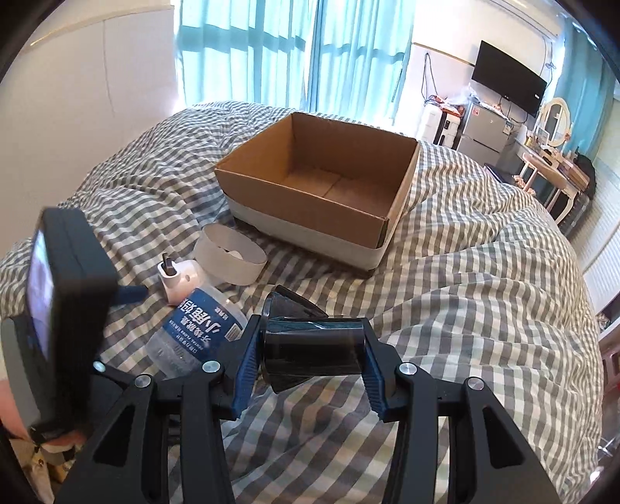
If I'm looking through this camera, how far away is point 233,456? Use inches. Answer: 4.5
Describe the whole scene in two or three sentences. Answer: This is a bedroom with light blue curtains and a bed covered in rumpled checkered fabric. On the bed are a cardboard box, a white ring-shaped roll, a small white object with a dark tip and a clear plastic container with a blue label, while a black gripper holds a shiny black roll in front. In the background there are a wall-mounted TV, a small fridge and a dressing table with a mirror.
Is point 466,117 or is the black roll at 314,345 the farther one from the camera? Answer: point 466,117
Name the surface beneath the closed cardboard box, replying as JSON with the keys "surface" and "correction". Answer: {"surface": "checkered bed cover", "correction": "the cardboard box is open, not closed"}
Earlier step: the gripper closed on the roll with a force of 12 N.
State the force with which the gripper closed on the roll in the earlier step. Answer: 12 N
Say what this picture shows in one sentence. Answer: A gripper holds a shiny black roll above a bed with a checkered cover, where a cardboard box and a few small items are lying.
